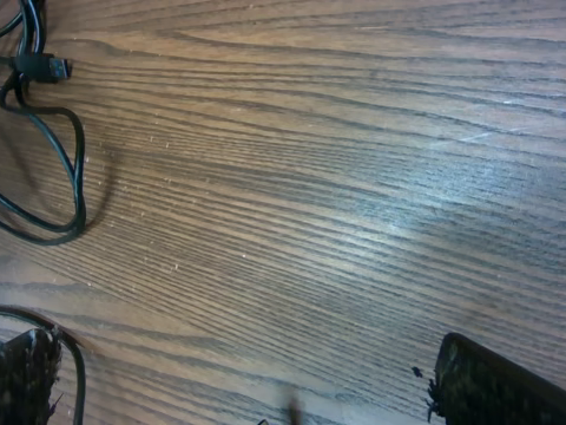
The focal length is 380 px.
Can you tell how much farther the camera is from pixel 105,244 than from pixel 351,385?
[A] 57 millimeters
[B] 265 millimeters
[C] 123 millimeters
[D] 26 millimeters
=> A
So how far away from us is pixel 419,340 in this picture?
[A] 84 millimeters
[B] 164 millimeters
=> B
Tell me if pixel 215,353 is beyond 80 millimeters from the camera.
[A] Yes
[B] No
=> A
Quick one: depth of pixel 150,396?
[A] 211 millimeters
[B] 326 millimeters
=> A
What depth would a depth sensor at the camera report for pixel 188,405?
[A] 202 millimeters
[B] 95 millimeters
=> A
